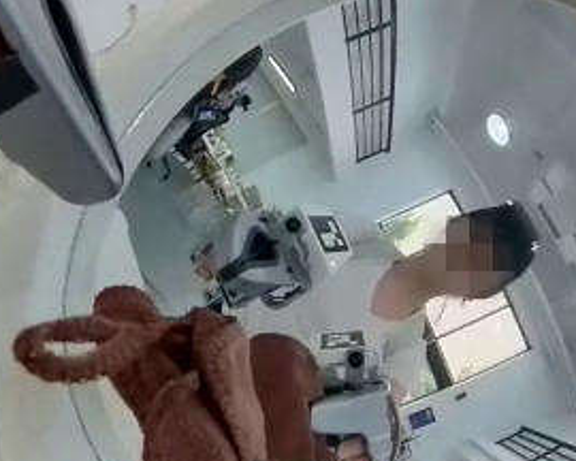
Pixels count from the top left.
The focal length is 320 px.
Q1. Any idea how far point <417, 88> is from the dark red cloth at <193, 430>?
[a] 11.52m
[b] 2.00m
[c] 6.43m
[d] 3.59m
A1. c

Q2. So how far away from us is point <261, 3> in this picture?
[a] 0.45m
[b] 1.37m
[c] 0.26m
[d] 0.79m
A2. c

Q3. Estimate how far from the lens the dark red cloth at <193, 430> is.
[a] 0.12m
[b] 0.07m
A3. b

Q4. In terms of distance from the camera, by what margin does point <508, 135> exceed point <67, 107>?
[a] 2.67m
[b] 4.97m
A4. b

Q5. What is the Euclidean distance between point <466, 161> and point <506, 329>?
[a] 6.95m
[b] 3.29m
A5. b

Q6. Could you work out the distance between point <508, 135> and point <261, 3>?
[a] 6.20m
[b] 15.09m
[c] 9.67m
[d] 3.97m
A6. a

